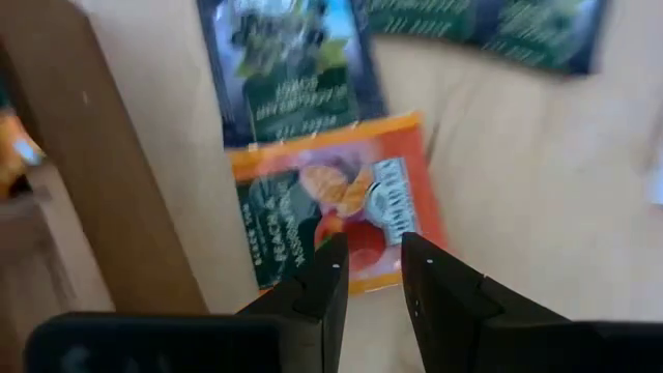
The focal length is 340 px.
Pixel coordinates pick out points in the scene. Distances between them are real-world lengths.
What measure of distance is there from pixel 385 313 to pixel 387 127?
7.4 cm

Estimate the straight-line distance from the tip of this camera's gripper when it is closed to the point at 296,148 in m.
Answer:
0.049

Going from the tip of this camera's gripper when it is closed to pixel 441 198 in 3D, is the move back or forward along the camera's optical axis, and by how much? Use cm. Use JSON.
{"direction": "forward", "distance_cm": 2.6}

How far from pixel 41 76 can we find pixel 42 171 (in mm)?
31

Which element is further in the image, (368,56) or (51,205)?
(368,56)

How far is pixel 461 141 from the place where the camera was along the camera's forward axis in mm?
136

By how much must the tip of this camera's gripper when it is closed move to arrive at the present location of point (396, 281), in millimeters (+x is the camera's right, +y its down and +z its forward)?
(14, 17, 24)

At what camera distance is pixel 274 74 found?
13.2cm

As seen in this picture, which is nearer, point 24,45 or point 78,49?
point 24,45

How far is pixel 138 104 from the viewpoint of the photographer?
13.4 cm

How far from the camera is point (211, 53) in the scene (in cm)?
13.1

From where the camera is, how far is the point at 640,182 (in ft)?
0.447

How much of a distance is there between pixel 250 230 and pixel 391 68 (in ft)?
0.281

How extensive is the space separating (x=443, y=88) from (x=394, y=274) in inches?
3.04

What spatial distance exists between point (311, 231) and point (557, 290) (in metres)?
0.103

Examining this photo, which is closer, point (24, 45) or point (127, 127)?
point (24, 45)

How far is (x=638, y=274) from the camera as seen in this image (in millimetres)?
136

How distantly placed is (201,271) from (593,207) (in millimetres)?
161

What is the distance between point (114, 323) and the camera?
3.5 cm

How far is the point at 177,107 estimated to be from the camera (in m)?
0.134

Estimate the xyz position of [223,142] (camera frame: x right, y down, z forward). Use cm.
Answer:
(-4.4, -1.9, 13.4)

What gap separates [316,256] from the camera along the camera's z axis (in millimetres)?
85

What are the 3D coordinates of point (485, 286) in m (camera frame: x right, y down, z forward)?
(0.031, 0.020, 0.069)

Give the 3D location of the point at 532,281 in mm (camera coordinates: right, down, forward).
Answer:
(81, 37, 136)

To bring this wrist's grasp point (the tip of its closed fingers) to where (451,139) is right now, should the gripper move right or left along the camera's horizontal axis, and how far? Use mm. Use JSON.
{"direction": "right", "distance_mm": 37}
